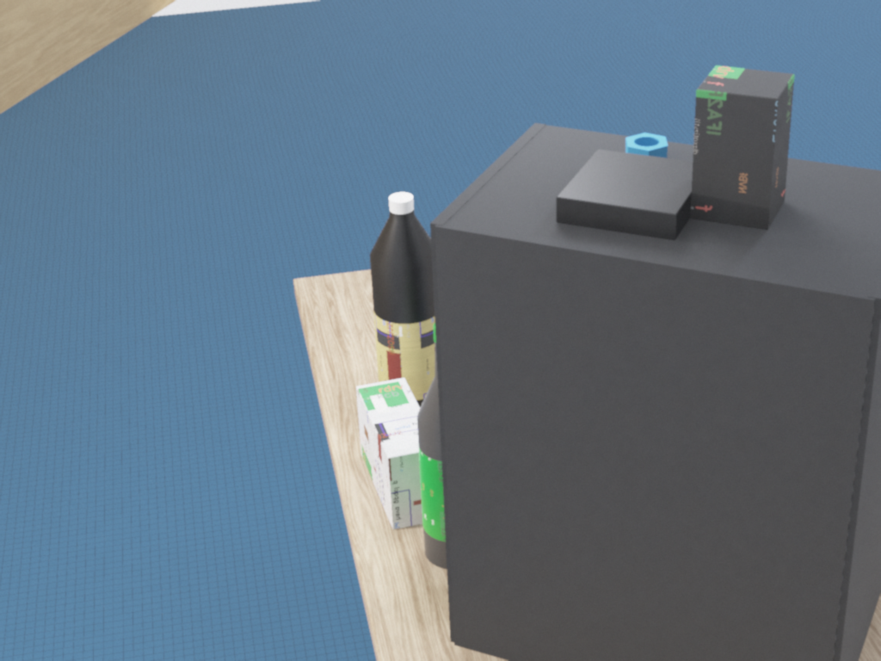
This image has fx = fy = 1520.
### Which is further off, point <356, 511> or point <226, 408>?
Point <226, 408>

### In this image, which is closer: point <323, 448> or the bottle @ <403, 299>?
The bottle @ <403, 299>

### Camera distance of the box @ <391, 447>?
1.77 m

### As seen in the photo, which lies farther from the camera: point <11, 449> or point <620, 24>?
Point <620, 24>

### What's the camera's distance to point <727, 324>?
1.30 m

### Distance, the box @ <391, 447> to the bottle @ <403, 299>?
0.22 m

### Work out how far point <539, 367> is from the camera's viewpoint.
1.40 m

